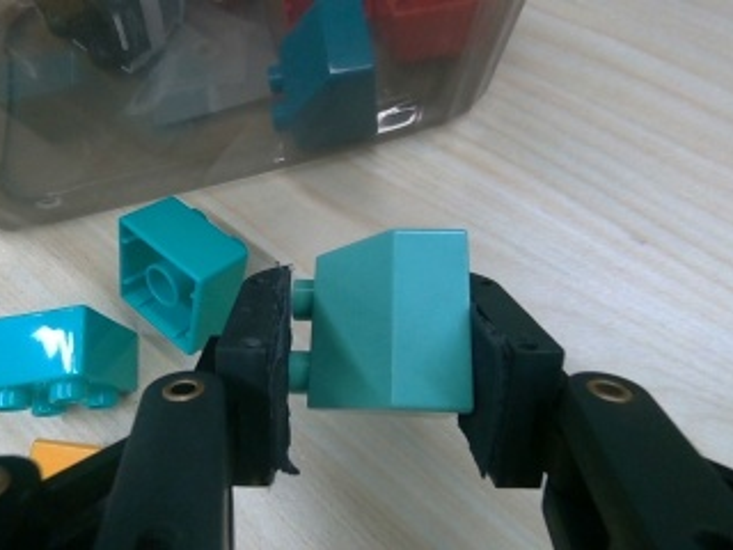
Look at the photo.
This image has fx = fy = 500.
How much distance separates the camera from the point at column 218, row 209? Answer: 17.0 cm
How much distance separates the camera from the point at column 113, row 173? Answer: 14.7 cm
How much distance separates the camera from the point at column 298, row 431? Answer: 14.2 cm
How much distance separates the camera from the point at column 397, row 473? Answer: 13.8 cm
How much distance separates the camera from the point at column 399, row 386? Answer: 8.2 cm
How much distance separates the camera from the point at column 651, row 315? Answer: 15.3 cm
